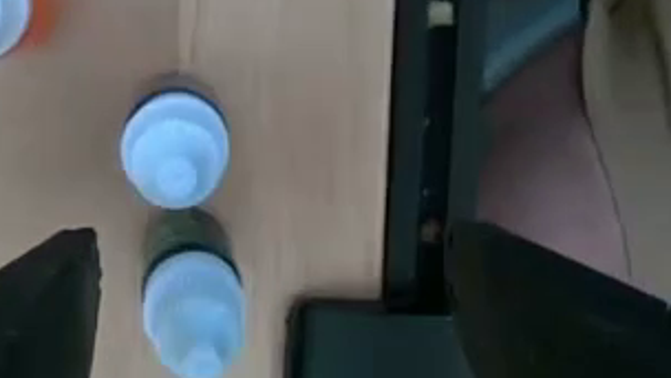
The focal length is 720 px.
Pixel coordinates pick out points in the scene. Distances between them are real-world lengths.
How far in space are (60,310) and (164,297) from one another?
0.106ft

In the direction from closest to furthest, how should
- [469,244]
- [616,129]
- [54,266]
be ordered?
1. [54,266]
2. [469,244]
3. [616,129]

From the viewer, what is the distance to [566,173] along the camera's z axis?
43.0 centimetres

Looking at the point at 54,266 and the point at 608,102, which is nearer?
the point at 54,266

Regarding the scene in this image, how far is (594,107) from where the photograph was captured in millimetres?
426

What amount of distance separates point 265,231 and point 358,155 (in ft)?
0.081

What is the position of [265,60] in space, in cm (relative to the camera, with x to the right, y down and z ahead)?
(-1.4, -2.5, 14.0)

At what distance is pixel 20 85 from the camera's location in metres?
0.130

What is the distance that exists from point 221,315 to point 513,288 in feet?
0.149

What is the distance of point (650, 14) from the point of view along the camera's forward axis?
0.436 meters

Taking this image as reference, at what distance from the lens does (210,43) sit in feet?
0.448

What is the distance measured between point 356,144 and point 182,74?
3.9cm

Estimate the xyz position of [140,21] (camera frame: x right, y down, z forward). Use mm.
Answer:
(-38, -32, 132)

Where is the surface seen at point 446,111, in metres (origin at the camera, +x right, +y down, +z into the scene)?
(0.022, -0.016, 0.155)

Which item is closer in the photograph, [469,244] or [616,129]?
[469,244]

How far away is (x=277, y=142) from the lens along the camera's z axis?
146mm

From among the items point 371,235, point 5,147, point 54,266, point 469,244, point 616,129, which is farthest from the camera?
point 616,129

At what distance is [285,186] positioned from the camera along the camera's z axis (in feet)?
0.488

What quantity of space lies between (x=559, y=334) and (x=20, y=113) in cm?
10.1

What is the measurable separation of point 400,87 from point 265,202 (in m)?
0.036

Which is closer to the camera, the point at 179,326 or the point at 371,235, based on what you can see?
the point at 179,326

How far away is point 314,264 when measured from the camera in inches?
6.11

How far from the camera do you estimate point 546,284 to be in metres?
0.089
